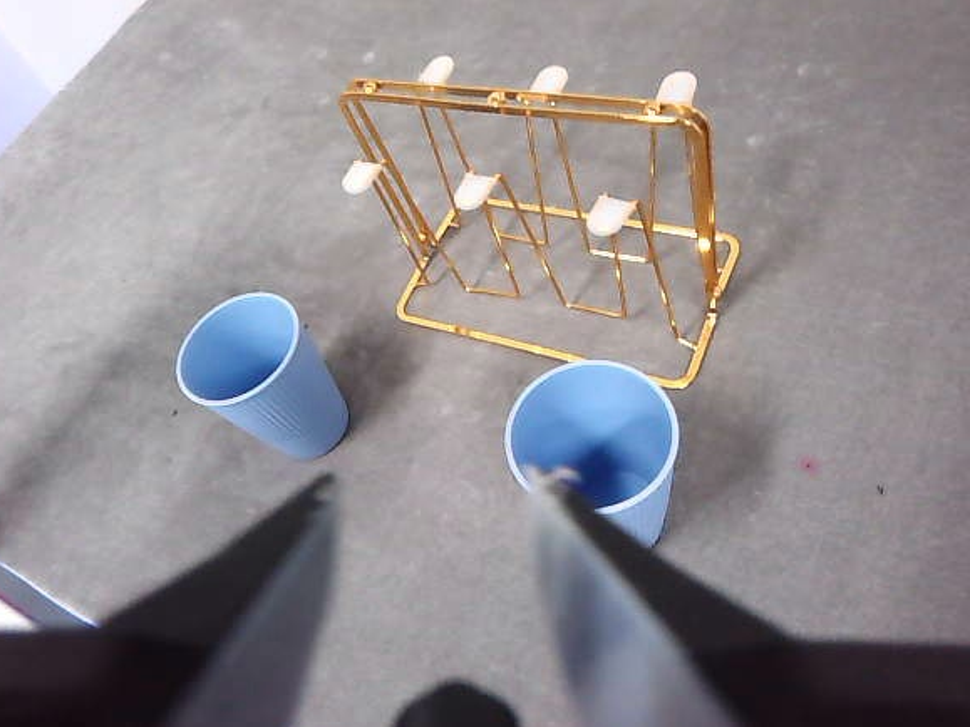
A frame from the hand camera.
(1) Does the pale blue plastic cup at (250,362) appear on the right-hand side relative to the gripper? (Y/N)
Solution: N.
(2) How far to go forward till I'm level with the pale blue plastic cup at (250,362)?
Solution: 378 mm.
